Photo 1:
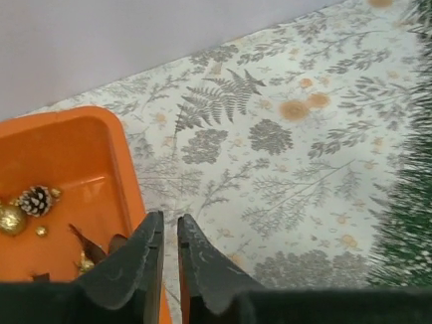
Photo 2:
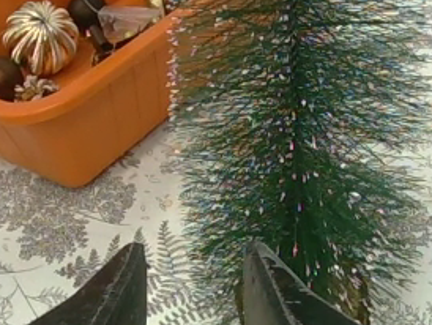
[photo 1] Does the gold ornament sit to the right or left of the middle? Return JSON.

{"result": "left"}

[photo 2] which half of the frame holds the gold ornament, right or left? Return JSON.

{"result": "left"}

